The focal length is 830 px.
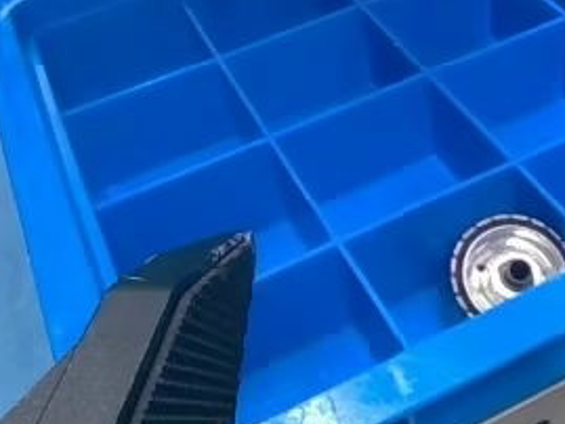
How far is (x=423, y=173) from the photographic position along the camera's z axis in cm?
28.7

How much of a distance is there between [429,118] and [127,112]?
0.350 feet

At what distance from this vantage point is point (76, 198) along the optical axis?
246 mm

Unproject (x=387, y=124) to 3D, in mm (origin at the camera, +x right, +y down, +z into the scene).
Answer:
(36, -30, 279)

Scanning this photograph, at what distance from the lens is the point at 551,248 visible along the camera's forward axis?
22.5 centimetres

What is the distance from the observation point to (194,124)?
0.311m

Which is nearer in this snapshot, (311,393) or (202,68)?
(311,393)

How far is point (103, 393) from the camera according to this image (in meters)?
0.072

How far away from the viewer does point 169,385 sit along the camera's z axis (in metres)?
0.076

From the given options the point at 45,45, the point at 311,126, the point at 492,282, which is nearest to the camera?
the point at 492,282

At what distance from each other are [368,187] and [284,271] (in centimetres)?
7.1

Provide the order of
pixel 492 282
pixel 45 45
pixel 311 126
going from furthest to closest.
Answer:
pixel 45 45
pixel 311 126
pixel 492 282

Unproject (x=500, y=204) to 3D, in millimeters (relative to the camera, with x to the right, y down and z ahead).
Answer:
(65, -2, 242)

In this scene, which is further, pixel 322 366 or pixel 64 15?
pixel 64 15

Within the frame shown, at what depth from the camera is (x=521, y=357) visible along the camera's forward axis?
0.175 metres

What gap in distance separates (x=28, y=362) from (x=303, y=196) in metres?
0.104

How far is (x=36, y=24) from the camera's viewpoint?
32.0 cm

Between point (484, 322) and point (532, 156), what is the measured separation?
0.077m

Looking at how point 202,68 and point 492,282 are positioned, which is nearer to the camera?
point 492,282

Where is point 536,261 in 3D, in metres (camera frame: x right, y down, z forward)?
(0.071, 0.014, 0.225)

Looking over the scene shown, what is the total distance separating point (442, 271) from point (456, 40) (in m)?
0.118

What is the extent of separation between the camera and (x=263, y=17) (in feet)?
1.129
